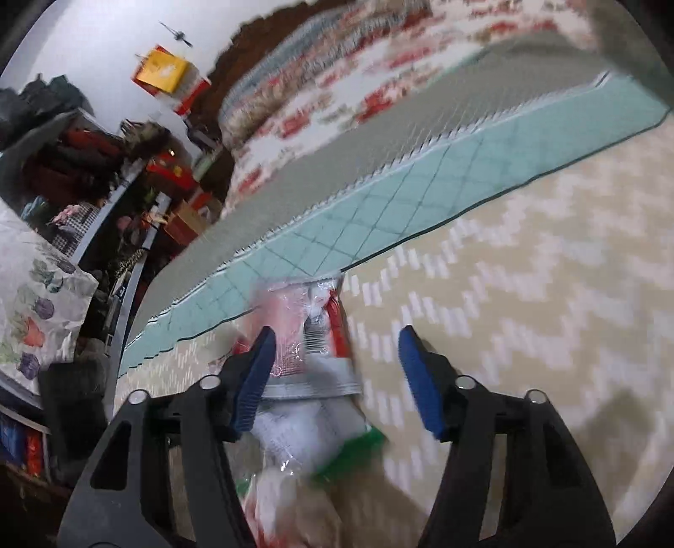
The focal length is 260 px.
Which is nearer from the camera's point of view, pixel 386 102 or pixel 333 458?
pixel 333 458

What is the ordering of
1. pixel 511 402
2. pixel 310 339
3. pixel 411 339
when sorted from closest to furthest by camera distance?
pixel 511 402 → pixel 411 339 → pixel 310 339

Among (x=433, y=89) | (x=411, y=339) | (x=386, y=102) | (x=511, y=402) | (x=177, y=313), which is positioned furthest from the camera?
(x=386, y=102)

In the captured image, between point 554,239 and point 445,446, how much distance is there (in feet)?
0.381

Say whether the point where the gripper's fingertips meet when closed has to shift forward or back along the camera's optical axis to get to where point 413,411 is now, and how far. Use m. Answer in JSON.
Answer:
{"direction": "back", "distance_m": 0.021}

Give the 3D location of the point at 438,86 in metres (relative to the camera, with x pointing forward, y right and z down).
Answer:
(0.242, 0.126, -0.227)

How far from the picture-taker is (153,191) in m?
1.578

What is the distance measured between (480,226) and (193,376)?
296mm

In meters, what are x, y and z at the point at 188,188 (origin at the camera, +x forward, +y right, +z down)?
(1.648, -1.095, -0.620)

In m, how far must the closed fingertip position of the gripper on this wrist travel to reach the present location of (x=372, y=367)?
0.025

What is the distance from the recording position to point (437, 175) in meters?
0.173

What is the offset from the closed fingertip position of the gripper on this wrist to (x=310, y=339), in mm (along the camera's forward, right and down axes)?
(30, -17, 6)

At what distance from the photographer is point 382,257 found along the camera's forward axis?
16.7 centimetres

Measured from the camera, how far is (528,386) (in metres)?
0.081

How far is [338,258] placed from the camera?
0.192 metres

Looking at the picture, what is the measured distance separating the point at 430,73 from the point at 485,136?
372mm

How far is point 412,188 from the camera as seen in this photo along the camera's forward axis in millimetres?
182

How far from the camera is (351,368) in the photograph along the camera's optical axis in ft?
0.455

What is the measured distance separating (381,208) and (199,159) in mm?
2109

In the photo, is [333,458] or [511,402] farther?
[333,458]

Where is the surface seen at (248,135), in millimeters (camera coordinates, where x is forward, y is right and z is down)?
(1058, -410, -639)

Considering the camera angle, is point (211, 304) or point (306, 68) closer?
point (211, 304)

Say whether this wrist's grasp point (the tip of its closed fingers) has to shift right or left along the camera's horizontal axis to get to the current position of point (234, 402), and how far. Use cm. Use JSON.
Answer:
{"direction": "left", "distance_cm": 3.2}

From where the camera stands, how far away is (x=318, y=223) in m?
0.232

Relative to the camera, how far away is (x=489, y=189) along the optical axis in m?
0.140

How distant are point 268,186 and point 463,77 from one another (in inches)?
12.35

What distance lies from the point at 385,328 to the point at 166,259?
1743mm
